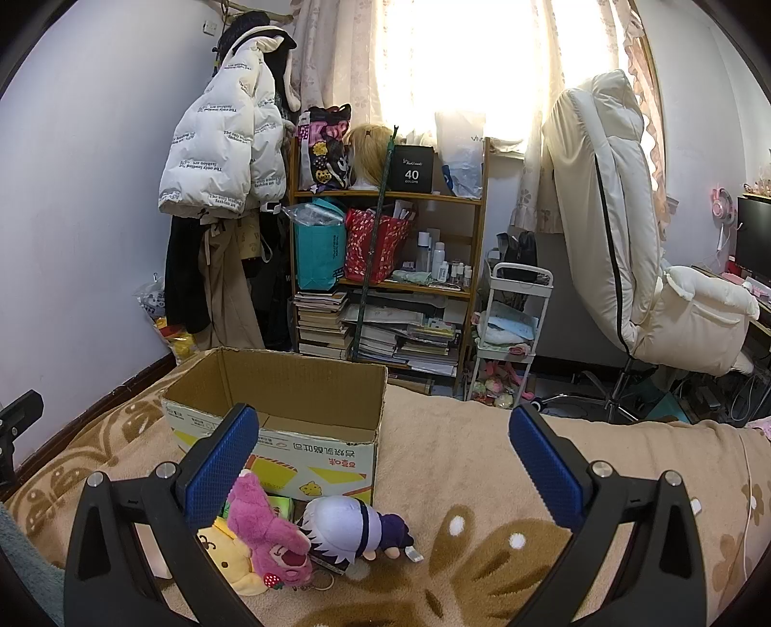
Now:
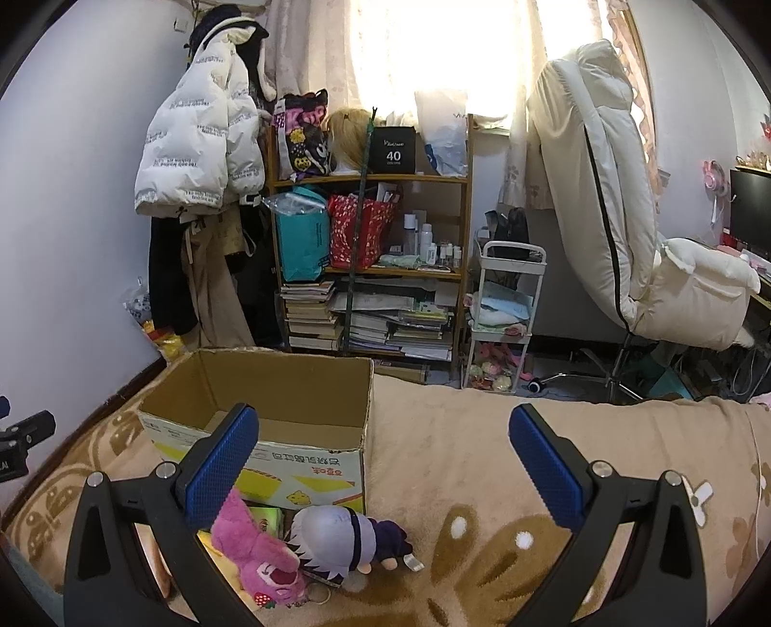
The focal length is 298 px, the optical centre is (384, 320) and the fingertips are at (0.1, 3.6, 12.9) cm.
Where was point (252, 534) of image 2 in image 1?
[268, 517]
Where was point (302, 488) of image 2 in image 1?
[316, 479]
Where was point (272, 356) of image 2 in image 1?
[292, 357]
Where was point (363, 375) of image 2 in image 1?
[378, 379]
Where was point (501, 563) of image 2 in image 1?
[495, 560]
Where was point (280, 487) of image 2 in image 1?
[295, 477]
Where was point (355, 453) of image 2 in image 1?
[370, 446]
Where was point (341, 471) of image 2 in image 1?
[355, 463]
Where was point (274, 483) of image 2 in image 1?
[290, 473]
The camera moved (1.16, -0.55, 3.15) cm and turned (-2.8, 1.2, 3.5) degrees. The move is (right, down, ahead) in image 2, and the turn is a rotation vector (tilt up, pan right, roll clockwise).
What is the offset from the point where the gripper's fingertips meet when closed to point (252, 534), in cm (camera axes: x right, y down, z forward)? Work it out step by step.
Same point in image 1: (268, 517)
Lens distortion: too large to triangulate
Depth ≈ 17.0 cm
Right of the camera ≈ -10.2 cm
Down from the camera ≈ 16.6 cm
Offset = (right, down, depth) − fingertips = (-10.2, 16.6, 17.0) − (0.1, 3.6, 12.9) = (-10.3, 13.0, 4.1) cm
Between the fingers? no
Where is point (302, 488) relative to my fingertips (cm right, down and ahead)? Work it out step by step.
Same point in image 1: (316, 479)
Lens distortion: too large to triangulate
Depth ≈ 23.7 cm
Right of the camera ≈ -7.5 cm
Down from the camera ≈ 15.5 cm
Offset = (right, down, depth) − fingertips = (-7.5, 15.5, 23.7) − (0.1, 3.6, 12.9) = (-7.6, 11.9, 10.8) cm
Between the fingers? no
